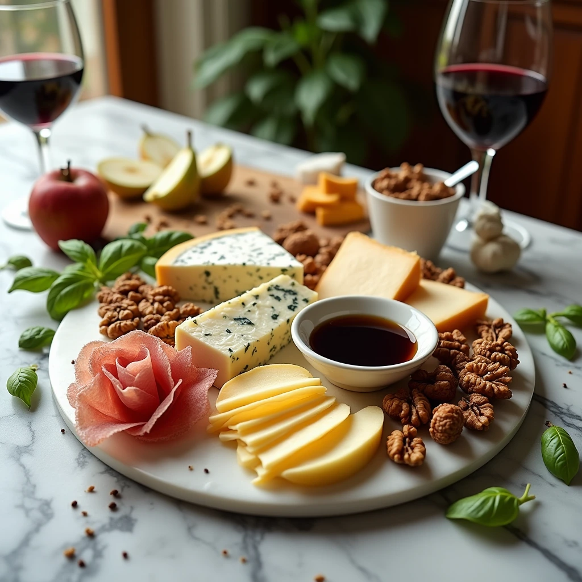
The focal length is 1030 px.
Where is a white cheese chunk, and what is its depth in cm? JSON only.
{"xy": [225, 264], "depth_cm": 75.7}
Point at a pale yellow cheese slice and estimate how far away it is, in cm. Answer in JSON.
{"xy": [264, 407], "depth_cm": 59.5}
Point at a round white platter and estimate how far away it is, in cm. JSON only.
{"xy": [286, 494], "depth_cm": 56.1}
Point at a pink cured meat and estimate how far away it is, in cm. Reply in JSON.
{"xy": [137, 390], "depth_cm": 58.8}
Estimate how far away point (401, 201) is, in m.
0.805
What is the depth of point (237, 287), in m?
0.767
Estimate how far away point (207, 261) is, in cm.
76.2
